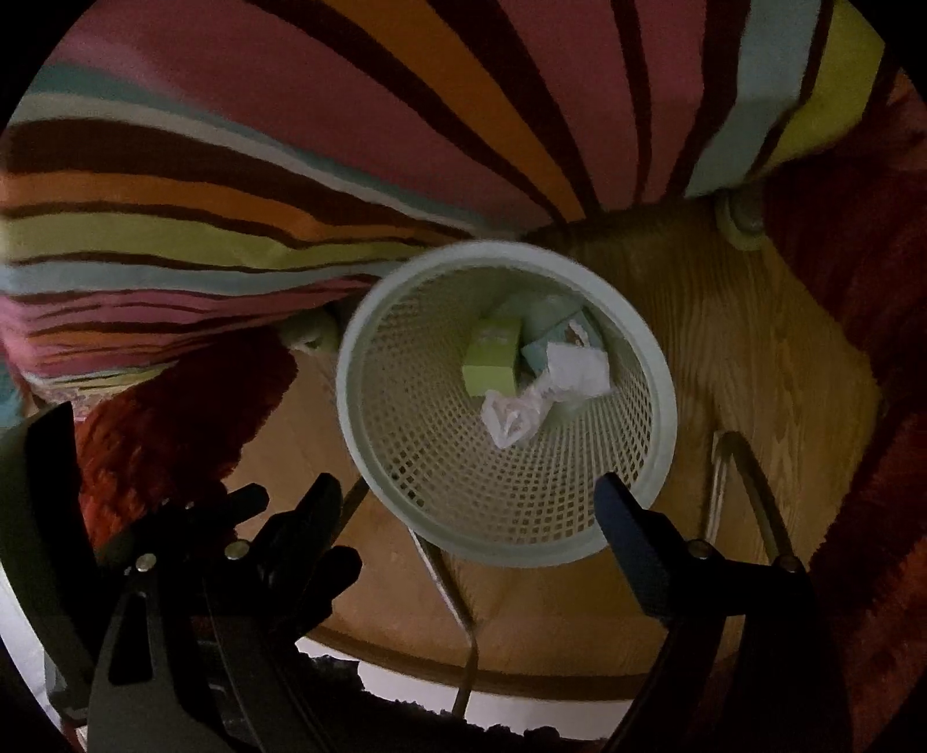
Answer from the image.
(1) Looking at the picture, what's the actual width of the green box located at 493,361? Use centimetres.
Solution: About 5.8 cm across.
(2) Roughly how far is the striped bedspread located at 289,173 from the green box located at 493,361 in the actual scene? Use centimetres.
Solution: Close to 29.8 cm.
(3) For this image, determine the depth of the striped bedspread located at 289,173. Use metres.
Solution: Approximately 0.094 m.
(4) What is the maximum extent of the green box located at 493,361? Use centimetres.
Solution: Somewhere around 9.1 cm.
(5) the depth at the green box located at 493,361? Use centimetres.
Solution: 37.5 cm, roughly.
